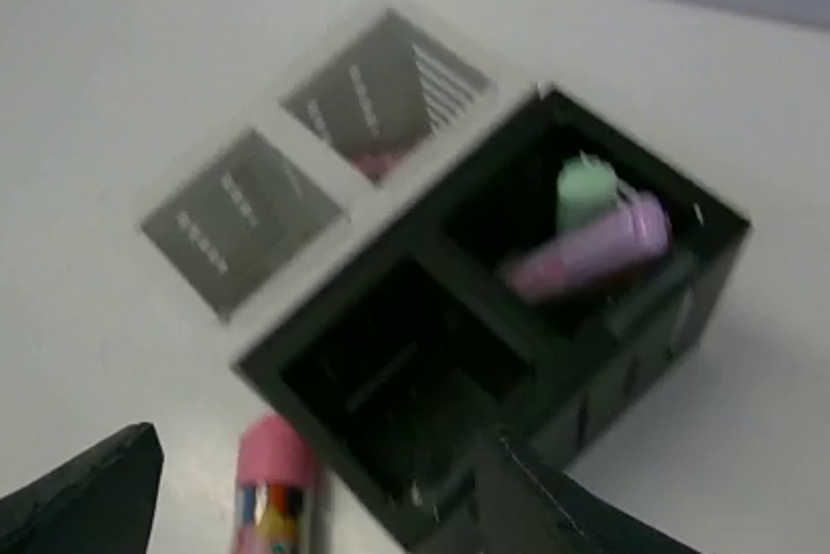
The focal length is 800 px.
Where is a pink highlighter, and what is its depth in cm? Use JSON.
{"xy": [632, 236], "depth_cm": 30.9}
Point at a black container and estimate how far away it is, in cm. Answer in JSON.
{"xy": [415, 354], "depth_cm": 41.5}
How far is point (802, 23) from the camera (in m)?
0.479
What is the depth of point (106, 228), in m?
0.543
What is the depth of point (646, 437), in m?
0.410
